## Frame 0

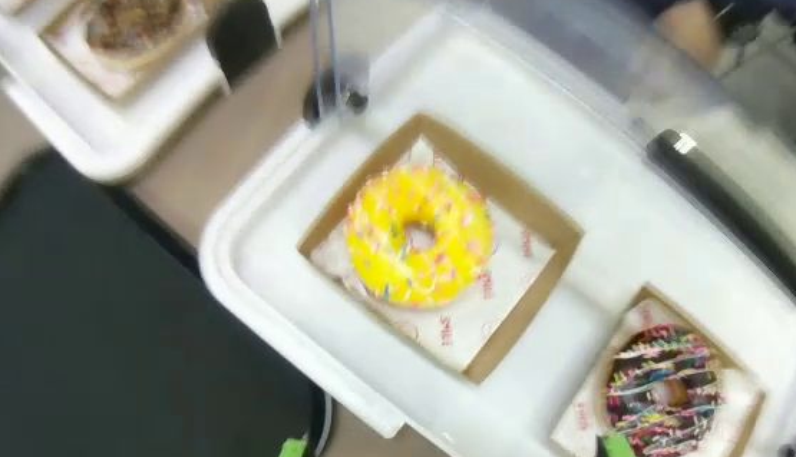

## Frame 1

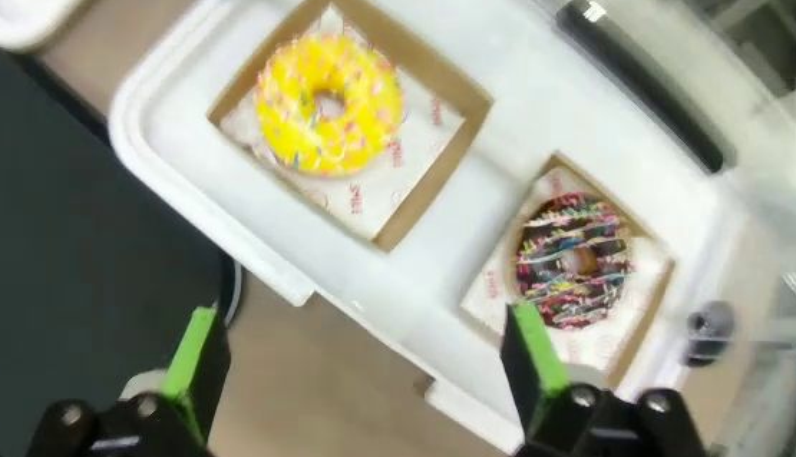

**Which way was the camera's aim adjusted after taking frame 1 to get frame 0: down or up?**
up

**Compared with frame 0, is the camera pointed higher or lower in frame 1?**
lower

